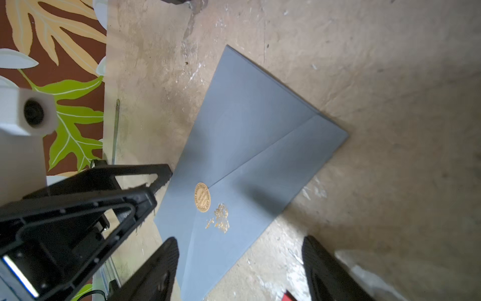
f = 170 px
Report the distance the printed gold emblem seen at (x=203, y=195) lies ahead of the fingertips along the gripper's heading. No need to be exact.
About 6 cm
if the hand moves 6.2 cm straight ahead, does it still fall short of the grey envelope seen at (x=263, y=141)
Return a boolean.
False
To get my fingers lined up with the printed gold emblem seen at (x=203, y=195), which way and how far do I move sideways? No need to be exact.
Left 3 cm
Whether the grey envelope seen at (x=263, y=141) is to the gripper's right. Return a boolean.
True
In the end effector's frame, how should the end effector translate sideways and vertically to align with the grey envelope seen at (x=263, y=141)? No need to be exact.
Right 2 cm / up 4 cm
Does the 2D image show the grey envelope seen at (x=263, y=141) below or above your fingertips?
Above
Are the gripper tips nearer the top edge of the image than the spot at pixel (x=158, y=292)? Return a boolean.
True
